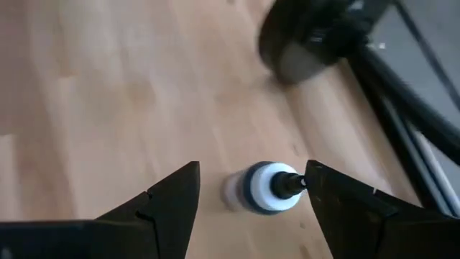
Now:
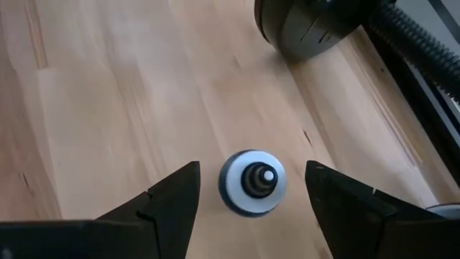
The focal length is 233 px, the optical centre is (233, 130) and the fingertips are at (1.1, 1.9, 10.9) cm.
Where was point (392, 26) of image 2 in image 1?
[367, 63]
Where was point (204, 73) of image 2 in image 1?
[208, 89]
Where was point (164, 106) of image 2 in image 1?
[172, 115]
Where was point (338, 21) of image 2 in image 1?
[328, 52]
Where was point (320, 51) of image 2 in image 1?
[309, 76]
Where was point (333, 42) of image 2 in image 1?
[320, 70]
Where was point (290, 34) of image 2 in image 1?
[286, 60]
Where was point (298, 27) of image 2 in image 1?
[294, 55]
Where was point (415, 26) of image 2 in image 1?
[385, 66]
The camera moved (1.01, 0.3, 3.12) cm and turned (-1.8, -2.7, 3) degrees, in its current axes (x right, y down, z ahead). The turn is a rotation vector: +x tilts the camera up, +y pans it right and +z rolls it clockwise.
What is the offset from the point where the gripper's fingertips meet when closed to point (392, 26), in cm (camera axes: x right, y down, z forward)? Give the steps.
Match in image 1: (367, 63)
Lens distortion: small
Corrected for the turn = (367, 63) rotated by (1.8, 2.7, -3) degrees = (379, 45)
Disparity in y = 45 - 26 = 19 px
Pixels from centre = 45 - 130 = -85 px
Depth = (focal length · move down - pixels from centre · move ahead) / disparity = (233 · 0.3 - (-85) · 3.12) / 19 = (69.9 - (-265.2)) / 19 = 335.1 / 19 = 17.6 cm
Right of the camera ≈ 12.2 cm
Down from the camera ≈ -7.9 cm
From the fingertips = (right, down, depth) - fingertips = (12.2, -7.9, 17.6) - (1.1, 1.9, 10.9) = (11.1, -9.8, 6.7) cm
Between the fingers? no
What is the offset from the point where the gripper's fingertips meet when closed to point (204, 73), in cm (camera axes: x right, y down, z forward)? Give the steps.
Match in image 1: (208, 89)
Lens distortion: small
Corrected for the turn = (208, 89) rotated by (1.8, 2.7, -3) degrees = (217, 83)
Disparity in x = 217 - 204 = 13 px
Pixels from centre = 217 - 233 = -16 px
Depth = (focal length · move right - pixels from centre · move ahead) / disparity = (233 · 1.01 - (-16) · 3.12) / 13 = (235.33 - (-49.92)) / 13 = 285.25 / 13 = 21.9 cm
Right of the camera = (x - centre x) · depth / focal length = (204 - 233) · 21.9 / 233 = -2.7 cm
Down from the camera = (y - centre y) · depth / focal length = (73 - 130) · 21.9 / 233 = -5.4 cm
From the fingertips = (right, down, depth) - fingertips = (-2.7, -5.4, 21.9) - (1.1, 1.9, 10.9) = (-3.8, -7.3, 11.0) cm
Between the fingers? no
